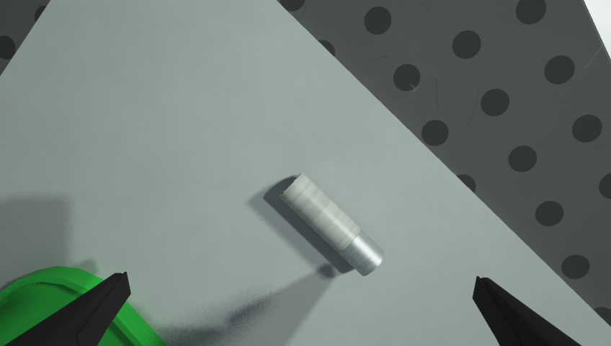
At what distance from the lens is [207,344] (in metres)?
0.19

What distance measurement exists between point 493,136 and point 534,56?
0.113 ft

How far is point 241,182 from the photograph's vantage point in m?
0.17

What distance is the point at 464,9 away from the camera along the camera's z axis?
150 mm

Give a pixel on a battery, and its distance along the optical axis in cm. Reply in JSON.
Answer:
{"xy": [333, 225], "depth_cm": 15.5}

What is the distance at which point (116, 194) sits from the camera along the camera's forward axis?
0.18 meters

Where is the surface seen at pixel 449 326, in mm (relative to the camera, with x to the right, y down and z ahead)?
(65, 69, 170)

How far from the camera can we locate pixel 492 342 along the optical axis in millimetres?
168

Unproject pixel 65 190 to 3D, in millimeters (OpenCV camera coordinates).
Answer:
(-119, 9, 186)

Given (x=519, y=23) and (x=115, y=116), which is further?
(x=115, y=116)

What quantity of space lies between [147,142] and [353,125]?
0.10 metres

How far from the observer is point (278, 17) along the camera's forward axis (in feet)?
0.52

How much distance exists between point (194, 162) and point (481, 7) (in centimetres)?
13.8

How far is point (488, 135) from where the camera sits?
0.514ft

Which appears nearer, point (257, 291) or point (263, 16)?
point (263, 16)

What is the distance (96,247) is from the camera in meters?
0.19

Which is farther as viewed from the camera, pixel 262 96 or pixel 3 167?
pixel 3 167

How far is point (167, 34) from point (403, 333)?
0.566 feet
